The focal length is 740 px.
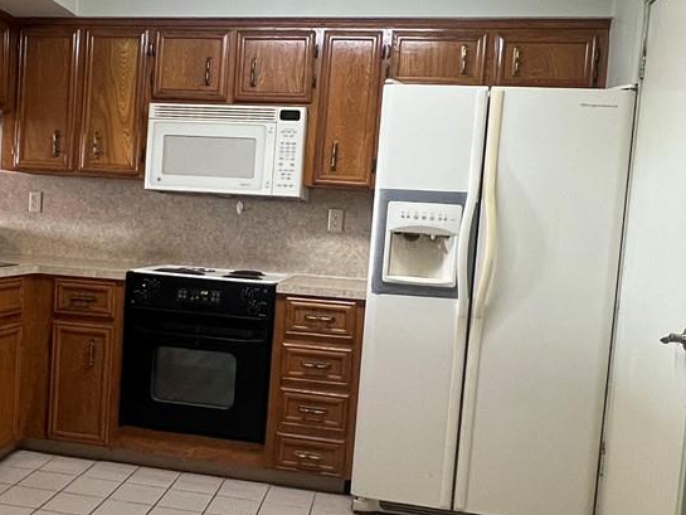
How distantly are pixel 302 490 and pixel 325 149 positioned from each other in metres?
1.57

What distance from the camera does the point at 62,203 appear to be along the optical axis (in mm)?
3900

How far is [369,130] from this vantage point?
11.5ft

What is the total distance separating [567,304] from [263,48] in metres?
1.78

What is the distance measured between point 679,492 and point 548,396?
2.72ft

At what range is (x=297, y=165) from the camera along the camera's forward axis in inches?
136

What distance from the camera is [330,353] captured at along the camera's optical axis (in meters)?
3.25

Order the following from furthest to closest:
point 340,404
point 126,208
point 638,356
point 126,208
point 340,404
point 638,356

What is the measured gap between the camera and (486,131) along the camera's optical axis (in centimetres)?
292

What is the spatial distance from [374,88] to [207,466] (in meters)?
1.90

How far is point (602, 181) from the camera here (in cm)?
292

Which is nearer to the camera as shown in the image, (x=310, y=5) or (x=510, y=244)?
(x=510, y=244)

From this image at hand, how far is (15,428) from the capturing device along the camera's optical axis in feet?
10.6

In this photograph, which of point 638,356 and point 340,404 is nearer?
point 638,356

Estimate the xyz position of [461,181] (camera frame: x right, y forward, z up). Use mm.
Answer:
(436, 2947, 286)

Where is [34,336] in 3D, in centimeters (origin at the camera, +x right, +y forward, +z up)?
(-145, 332, -37)

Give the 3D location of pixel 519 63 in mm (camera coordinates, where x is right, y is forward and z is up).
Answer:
(762, 3493, 859)

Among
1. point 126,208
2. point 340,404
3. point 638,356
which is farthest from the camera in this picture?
point 126,208

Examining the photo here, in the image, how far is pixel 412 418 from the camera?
3.02 meters

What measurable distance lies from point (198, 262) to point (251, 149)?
726 millimetres

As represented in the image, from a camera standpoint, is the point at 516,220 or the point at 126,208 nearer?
the point at 516,220

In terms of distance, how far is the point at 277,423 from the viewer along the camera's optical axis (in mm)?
3274

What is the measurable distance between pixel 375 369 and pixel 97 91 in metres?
1.96
